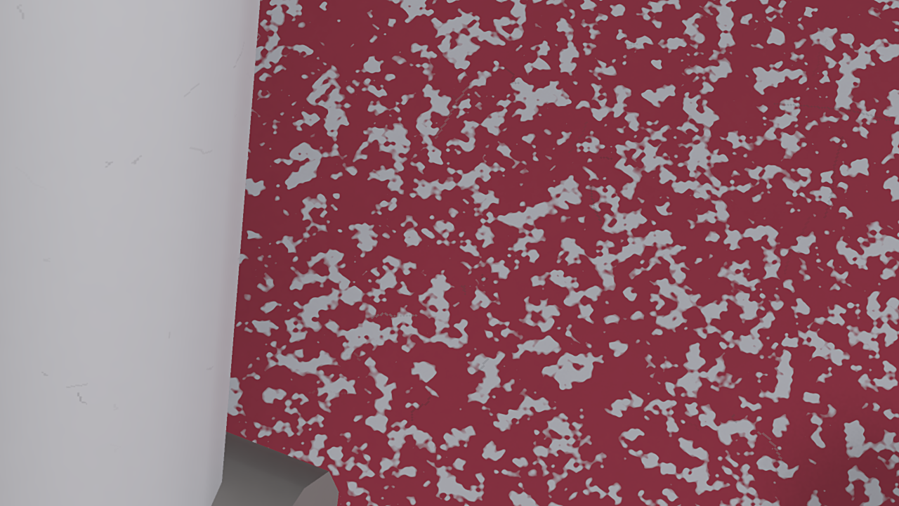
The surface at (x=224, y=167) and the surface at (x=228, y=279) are forty-one millimetres apart.
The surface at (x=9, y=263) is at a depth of six hundred forty-nine millimetres.
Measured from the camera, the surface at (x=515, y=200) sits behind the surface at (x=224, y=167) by four hundred one millimetres.
